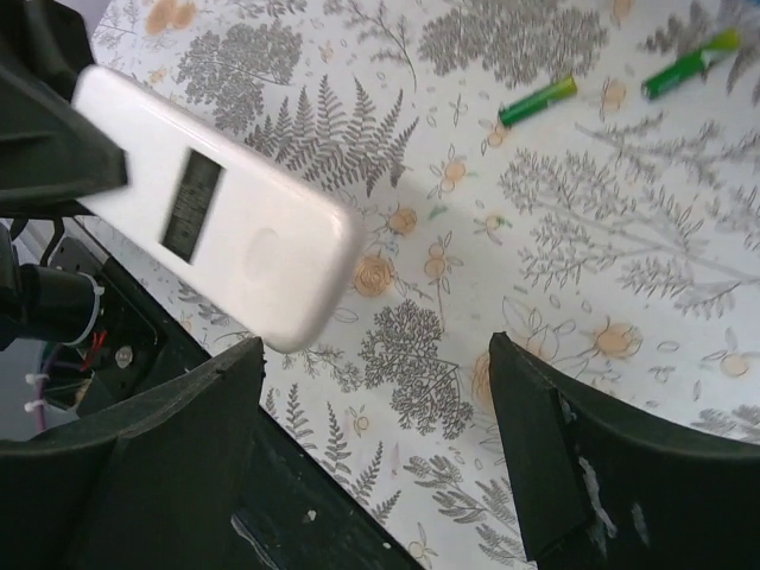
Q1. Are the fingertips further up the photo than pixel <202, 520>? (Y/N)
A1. Y.

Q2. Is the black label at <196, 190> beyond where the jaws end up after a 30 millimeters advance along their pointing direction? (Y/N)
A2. Y

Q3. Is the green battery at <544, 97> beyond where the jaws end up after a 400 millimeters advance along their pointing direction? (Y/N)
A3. N

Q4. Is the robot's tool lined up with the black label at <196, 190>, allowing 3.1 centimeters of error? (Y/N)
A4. N

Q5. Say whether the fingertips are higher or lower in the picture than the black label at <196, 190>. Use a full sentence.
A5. The fingertips are lower in the picture.

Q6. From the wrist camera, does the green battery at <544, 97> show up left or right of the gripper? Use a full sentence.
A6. To reach the green battery at <544, 97>, the hand has to go right.

